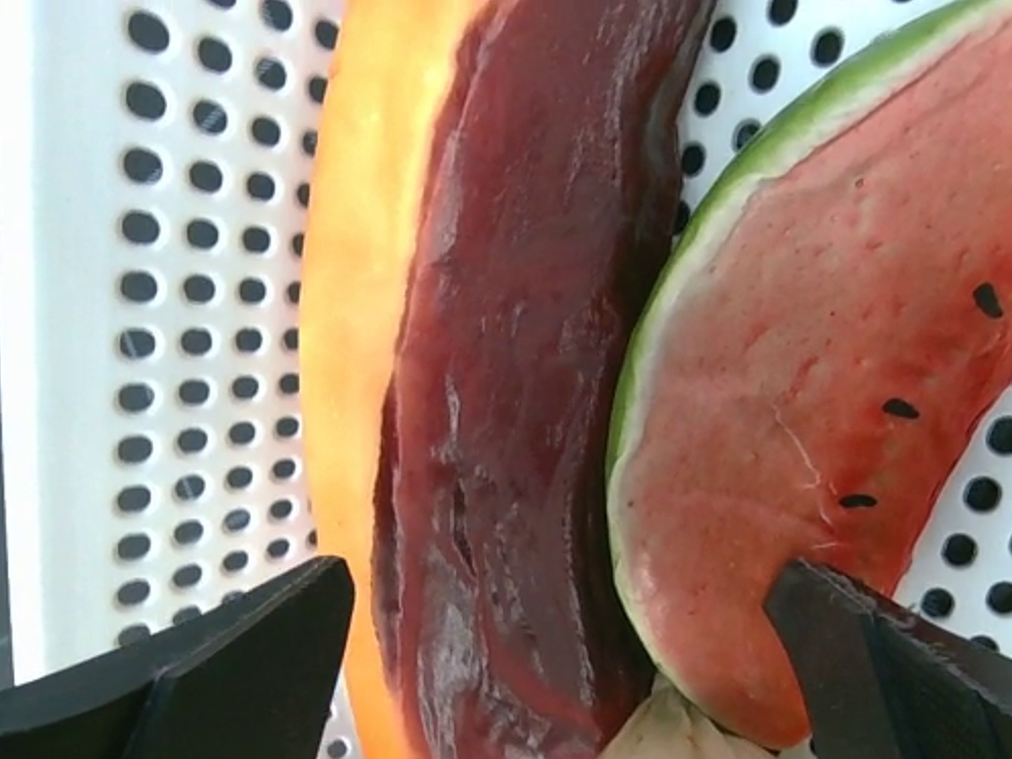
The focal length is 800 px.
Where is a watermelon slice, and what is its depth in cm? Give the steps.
Location: (884, 344)
Opposite edges: (751, 201), (1011, 383)
Apparent span = sqrt((1011 - 751)^2 + (383 - 201)^2) = 317 px
Real span: about 5.2 cm
Distance = focal length * real span / apparent span = 800 * 5.2 / 317 = 13.1 cm
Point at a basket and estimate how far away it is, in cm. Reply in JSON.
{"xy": [133, 304], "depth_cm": 16.1}
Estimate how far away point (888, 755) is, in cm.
10.1
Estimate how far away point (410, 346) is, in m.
0.153
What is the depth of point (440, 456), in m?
0.159
